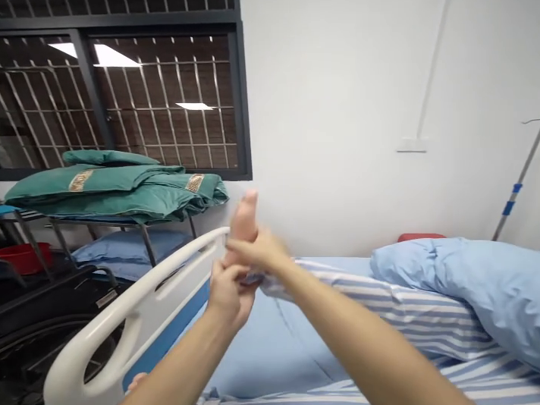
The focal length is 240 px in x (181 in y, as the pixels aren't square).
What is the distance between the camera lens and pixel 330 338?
23.8cm

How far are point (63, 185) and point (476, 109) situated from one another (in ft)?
4.372

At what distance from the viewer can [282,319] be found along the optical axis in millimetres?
590

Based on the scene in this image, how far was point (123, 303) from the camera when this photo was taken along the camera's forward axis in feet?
1.390

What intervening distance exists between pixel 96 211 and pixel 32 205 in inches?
7.71

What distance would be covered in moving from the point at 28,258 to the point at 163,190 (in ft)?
2.920

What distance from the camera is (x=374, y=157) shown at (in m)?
0.976

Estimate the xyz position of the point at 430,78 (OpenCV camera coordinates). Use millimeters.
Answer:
(535, -535, 801)

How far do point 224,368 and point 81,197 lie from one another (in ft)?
2.641

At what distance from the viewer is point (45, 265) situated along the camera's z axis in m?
0.961

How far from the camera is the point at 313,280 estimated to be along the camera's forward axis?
1.164 ft

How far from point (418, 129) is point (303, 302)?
919 millimetres

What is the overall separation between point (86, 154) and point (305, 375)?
0.986 metres

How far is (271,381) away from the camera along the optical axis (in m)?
0.426

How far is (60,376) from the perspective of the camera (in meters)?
0.322

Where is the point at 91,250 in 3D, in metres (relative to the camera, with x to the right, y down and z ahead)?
(-0.731, 0.276, 1.034)

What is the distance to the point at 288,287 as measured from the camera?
1.143 feet

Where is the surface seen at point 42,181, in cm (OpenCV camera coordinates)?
(-68.6, -7.3, 81.8)
